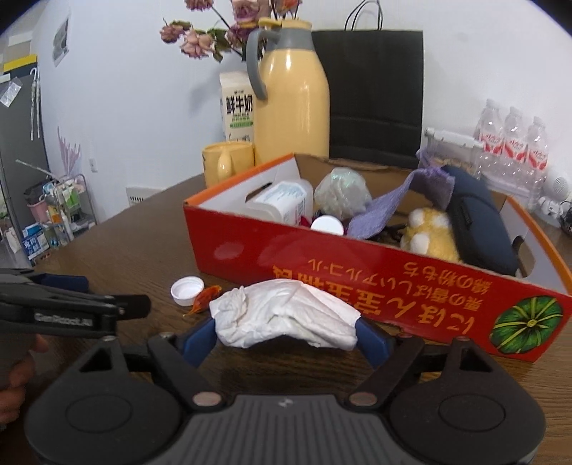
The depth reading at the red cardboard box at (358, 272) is 16.7cm.
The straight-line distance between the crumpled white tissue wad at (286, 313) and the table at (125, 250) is 26.3cm.
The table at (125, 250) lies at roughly 29.4cm from the camera.
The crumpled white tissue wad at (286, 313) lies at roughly 13.3cm from the camera.
